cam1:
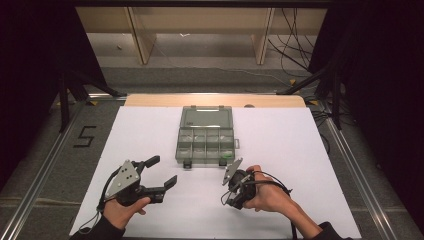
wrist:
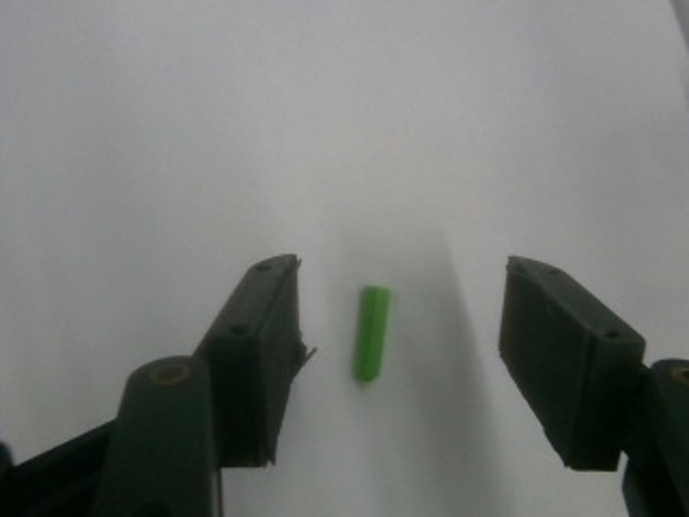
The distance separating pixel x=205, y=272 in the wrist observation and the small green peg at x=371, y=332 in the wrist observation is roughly five centimetres.
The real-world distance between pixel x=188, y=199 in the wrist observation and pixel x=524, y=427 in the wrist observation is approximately eleven centimetres.
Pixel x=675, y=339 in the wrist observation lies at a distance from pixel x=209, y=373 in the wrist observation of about thirteen centimetres.
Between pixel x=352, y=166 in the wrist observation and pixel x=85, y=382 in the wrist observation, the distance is ten centimetres.
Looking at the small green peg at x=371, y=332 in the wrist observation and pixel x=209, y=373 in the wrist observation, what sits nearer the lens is pixel x=209, y=373 in the wrist observation.
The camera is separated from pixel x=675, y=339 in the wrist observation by thirteen centimetres.
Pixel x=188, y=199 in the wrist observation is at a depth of fourteen centimetres.
